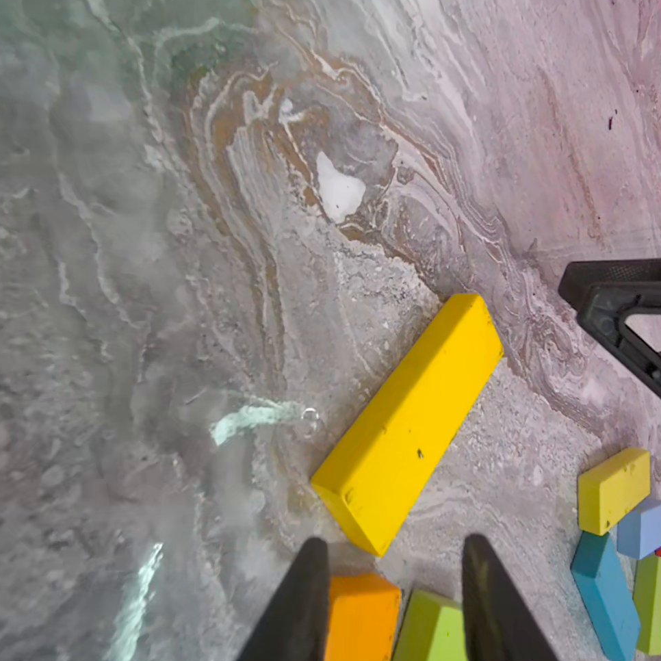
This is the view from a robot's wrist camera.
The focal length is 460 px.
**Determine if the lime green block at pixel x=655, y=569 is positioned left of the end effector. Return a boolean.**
False

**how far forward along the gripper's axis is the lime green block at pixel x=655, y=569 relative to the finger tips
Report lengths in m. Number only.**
0.152

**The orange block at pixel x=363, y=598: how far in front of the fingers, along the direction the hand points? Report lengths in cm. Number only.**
2.2

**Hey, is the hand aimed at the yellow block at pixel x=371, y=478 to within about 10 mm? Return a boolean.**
False

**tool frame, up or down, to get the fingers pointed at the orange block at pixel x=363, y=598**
down

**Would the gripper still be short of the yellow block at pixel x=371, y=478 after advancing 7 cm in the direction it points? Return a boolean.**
False

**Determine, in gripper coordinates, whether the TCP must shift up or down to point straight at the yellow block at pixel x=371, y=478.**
down

